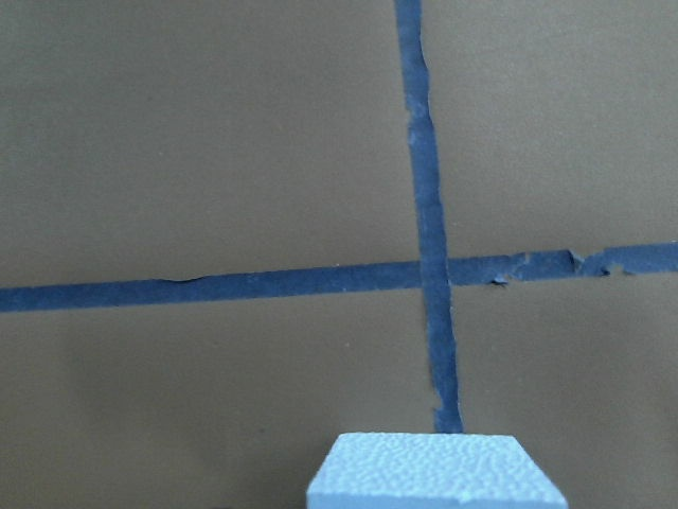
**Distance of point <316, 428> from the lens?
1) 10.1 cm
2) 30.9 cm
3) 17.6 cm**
3

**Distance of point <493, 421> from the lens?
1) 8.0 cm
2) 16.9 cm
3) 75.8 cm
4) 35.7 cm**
2

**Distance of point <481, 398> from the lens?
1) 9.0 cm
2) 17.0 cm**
2

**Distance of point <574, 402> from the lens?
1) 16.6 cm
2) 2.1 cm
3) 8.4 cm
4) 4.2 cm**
1

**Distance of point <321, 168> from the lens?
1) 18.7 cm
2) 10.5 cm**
1

